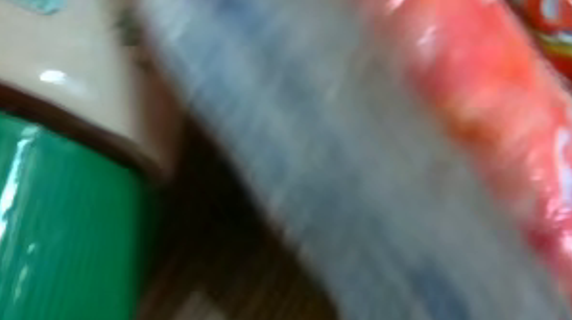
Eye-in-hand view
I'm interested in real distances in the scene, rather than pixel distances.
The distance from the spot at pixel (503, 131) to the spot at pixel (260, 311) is 8cm.
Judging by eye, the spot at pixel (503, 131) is 7cm from the camera.
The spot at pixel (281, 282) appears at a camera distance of 14cm.
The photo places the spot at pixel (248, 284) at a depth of 13cm.
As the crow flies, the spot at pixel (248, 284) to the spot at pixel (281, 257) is 1cm.
